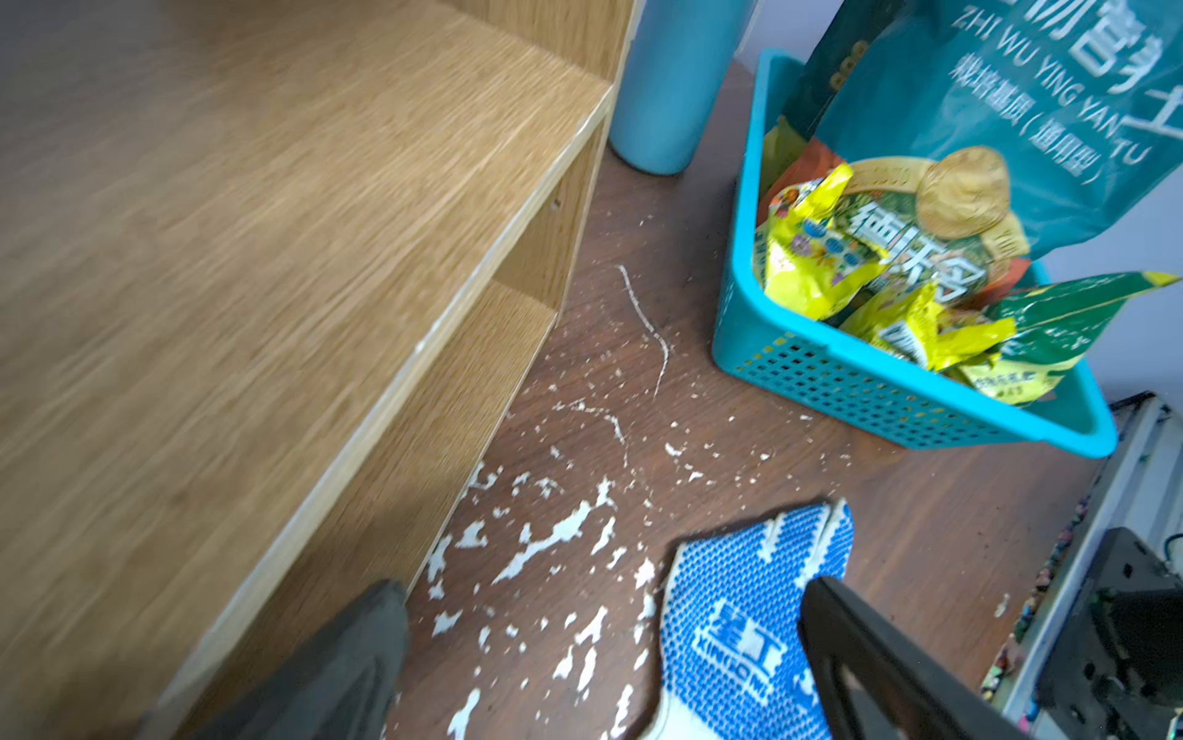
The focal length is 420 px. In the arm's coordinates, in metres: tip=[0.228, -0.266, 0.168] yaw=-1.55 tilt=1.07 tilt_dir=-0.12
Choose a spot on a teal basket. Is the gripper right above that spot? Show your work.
Teal basket: pixel (778, 350)
Spot straight below the gripper: (523, 631)
Gap right in the picture ≈ 0.151 m
Gap up in the picture ≈ 0.153 m
Picture right, in the arm's axes = (cos(yaw), sin(yaw)) = (cos(-1.55), sin(-1.55)) = (0.021, -1.000)
Picture up, in the arm's axes = (-sin(yaw), cos(yaw)) = (1.000, 0.021)
Move = gap right × picture right + gap up × picture up = 0.151 × (0.021, -1.000) + 0.153 × (1.000, 0.021) = (0.156, -0.148) m
Target = tip + move = (0.228, -0.266) + (0.156, -0.148) = (0.384, -0.414) m
Distance to move = √(0.156² + (-0.148)²) = 0.215 m
Lined up (within 0.02 m)? 0.215 ≥ 0.02, so no
